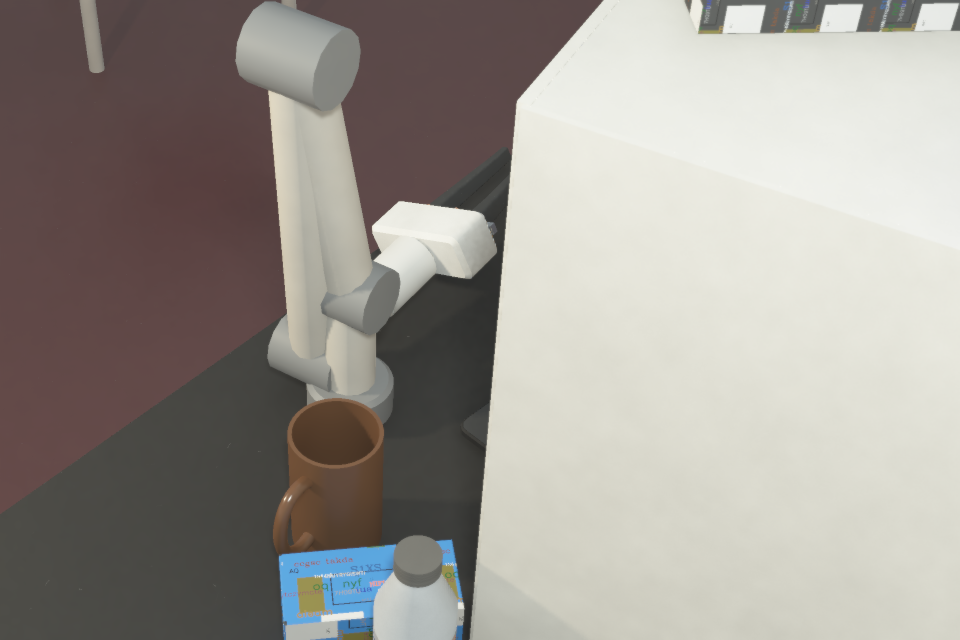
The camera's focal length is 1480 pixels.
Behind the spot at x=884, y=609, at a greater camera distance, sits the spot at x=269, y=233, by 66.7 inches.
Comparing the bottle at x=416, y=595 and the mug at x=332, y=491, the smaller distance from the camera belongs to the bottle.
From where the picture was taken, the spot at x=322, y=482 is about 40.7 inches away.
